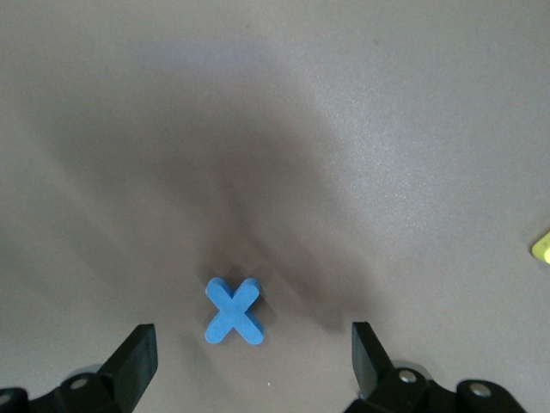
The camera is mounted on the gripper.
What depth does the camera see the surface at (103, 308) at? Looks like 17.4 centimetres.
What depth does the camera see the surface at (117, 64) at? Looks like 14.9 centimetres.
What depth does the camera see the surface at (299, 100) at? Looks like 14.7 centimetres.
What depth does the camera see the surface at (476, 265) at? Looks like 15.6 centimetres.
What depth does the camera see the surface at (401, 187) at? Looks like 15.2 centimetres.
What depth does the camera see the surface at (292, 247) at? Looks like 16.1 centimetres.
